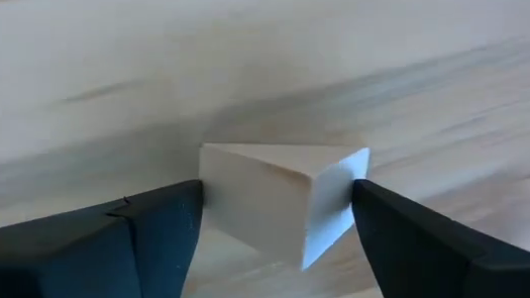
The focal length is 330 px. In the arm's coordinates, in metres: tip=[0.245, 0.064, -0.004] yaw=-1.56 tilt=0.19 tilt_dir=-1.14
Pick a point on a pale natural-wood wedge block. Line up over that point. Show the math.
Pale natural-wood wedge block: at (281, 199)
Spot straight below the gripper: (277, 195)
Error right in the image ≈ -0.003 m
Error up in the image ≈ 0.006 m
Image right, in the arm's axes = (cos(yaw), sin(yaw)) = (cos(-1.56), sin(-1.56)) = (0.011, -1.000)
Image up, in the arm's axes = (-sin(yaw), cos(yaw)) = (1.000, 0.011)
Move = error right × image right + error up × image up = -0.003 × (0.011, -1.000) + 0.006 × (1.000, 0.011) = (0.006, 0.003) m
Target = tip + move = (0.245, 0.064) + (0.006, 0.003) = (0.251, 0.067) m
Distance to move = √(0.006² + 0.003²) = 0.007 m
Lined up before moving (within 0.02 m)? 0.007 < 0.02, so yes
